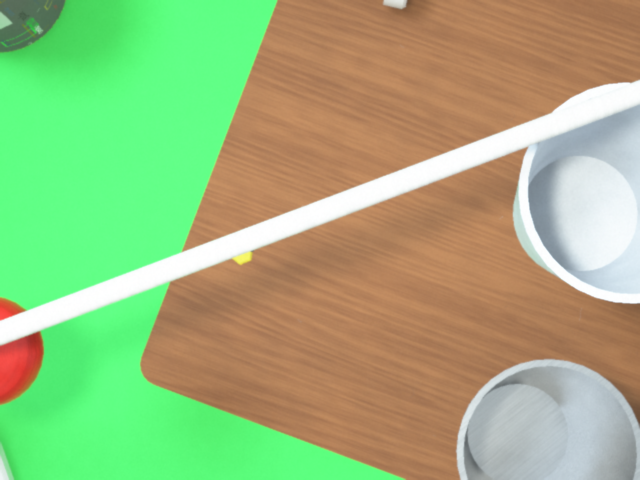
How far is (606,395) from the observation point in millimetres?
513

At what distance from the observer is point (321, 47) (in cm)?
60.5

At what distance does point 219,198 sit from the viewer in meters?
0.599

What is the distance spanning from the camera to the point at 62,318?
37.7 cm

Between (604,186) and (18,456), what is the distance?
0.330 metres

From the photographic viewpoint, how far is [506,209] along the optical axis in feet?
1.962

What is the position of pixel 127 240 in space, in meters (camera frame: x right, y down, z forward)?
(-0.103, 0.000, 0.598)

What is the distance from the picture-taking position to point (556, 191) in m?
0.486

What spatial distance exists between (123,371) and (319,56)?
0.198 metres

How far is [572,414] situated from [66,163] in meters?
0.297

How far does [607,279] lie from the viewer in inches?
17.70

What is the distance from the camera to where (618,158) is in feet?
1.562

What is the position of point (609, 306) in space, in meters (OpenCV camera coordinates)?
(0.154, 0.035, 0.594)

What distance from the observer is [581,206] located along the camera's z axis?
486mm

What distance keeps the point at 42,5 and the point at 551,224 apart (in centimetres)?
28.1

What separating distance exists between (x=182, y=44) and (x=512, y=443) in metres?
0.276

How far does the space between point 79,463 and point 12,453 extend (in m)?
0.036

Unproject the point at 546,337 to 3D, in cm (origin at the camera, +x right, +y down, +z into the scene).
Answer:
(12.0, 5.2, 59.3)
